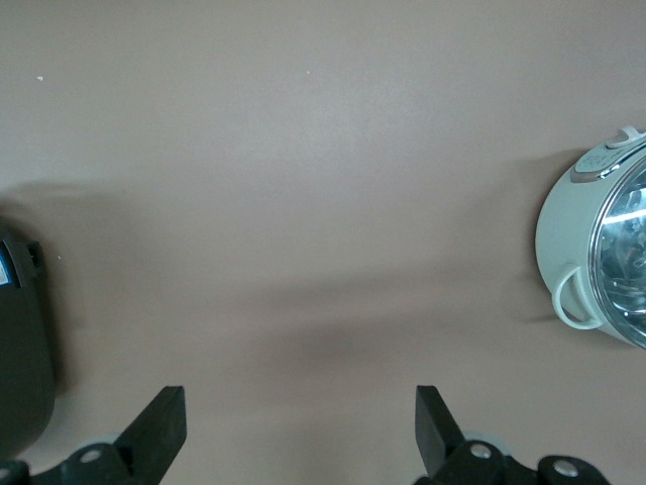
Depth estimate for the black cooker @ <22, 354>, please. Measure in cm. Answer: 49.7
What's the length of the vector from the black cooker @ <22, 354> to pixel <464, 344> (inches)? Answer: 23.1
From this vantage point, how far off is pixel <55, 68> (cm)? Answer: 52.3
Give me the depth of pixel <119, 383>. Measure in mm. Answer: 587
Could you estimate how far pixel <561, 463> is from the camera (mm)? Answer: 98
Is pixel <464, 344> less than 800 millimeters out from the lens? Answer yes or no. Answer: yes
